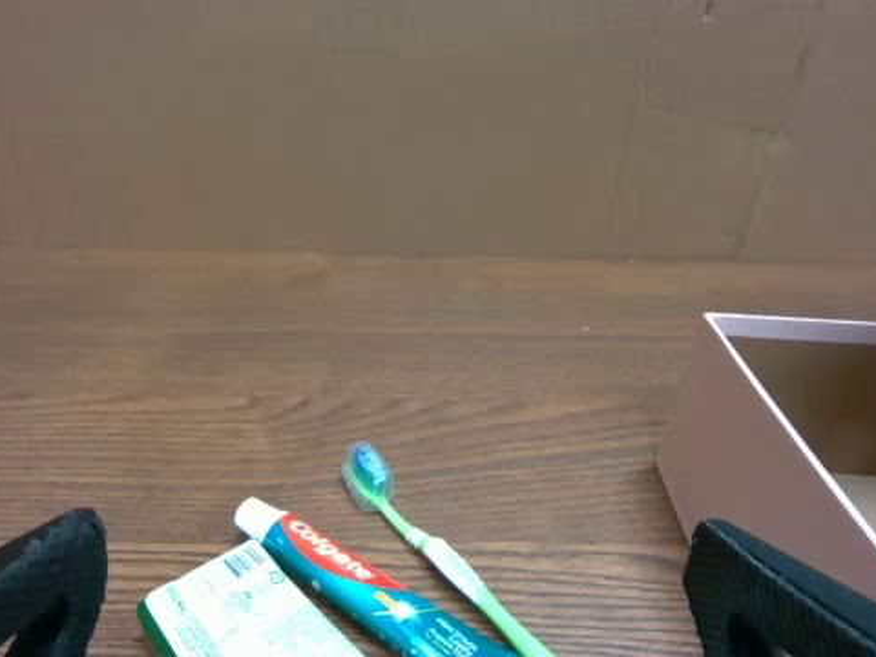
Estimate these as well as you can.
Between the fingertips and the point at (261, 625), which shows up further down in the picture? In the picture, the point at (261, 625) appears further down.
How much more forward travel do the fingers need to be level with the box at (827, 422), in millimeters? That'd be 207 mm.
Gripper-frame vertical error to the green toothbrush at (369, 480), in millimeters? Move 140 mm down.
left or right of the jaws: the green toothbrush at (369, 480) Looks like left.
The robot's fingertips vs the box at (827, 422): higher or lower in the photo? In the photo, the robot's fingertips appear lower than the box at (827, 422).
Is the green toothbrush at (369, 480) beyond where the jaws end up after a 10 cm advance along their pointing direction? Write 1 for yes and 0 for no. 1
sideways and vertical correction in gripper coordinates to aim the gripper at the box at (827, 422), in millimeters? Move 243 mm right and 122 mm down.
